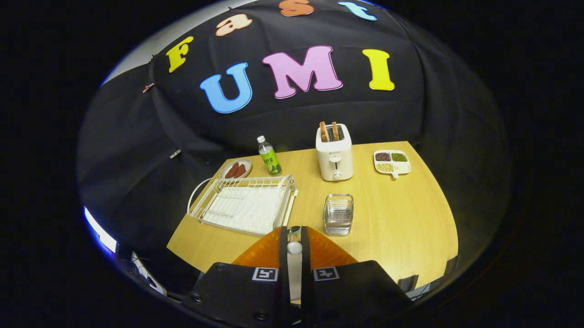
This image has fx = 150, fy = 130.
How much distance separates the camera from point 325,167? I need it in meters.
0.518 m
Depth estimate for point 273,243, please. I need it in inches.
4.1 in
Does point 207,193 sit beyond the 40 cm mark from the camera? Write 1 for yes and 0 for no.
1
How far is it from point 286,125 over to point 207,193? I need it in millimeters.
577 mm
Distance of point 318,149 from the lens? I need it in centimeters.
48.8 cm
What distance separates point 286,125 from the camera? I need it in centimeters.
80.6 cm
